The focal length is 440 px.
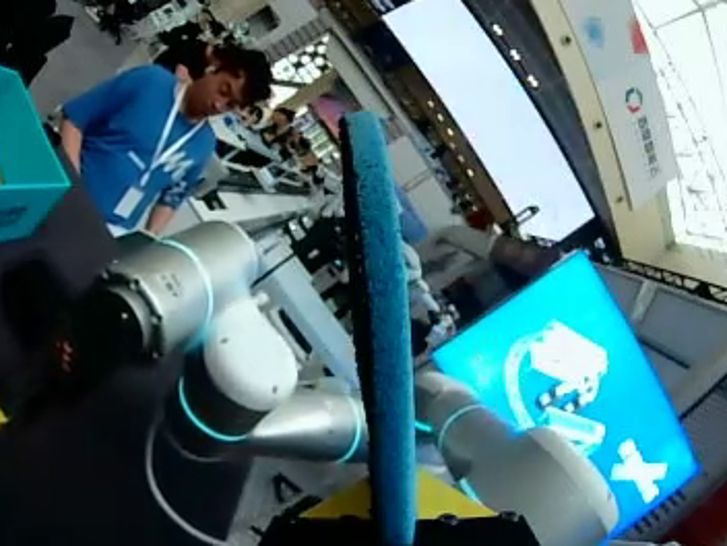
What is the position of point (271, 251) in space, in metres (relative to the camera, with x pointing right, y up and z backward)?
(-0.472, 0.114, -2.210)

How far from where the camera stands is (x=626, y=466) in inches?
50.05

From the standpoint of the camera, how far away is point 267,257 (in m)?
2.084

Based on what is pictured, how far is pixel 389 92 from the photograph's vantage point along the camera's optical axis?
24.079 ft

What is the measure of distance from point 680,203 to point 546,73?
3365 mm

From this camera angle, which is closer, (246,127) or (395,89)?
(246,127)

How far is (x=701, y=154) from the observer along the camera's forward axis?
552.5 cm

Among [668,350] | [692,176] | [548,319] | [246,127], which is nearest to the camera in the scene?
[548,319]

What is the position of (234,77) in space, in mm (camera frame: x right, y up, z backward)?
(-422, 626, -1263)

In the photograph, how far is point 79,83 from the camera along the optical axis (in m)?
2.840

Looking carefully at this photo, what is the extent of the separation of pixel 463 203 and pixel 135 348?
7437mm

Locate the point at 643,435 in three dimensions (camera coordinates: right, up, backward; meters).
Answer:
(1.008, -0.580, -1.268)

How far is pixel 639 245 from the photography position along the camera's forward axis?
657.5cm

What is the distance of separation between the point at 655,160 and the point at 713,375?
21.594ft

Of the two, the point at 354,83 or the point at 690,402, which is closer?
the point at 690,402

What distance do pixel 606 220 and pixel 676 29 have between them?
12.022ft

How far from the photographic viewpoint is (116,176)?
1.214 metres

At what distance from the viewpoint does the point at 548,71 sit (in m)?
6.506

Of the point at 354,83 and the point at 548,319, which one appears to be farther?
the point at 354,83

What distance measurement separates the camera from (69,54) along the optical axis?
112.93 inches

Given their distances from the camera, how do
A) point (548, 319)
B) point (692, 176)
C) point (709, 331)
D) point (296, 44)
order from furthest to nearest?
point (296, 44) → point (692, 176) → point (709, 331) → point (548, 319)

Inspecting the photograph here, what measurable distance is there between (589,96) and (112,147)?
7.176m

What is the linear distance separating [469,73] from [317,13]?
2975mm
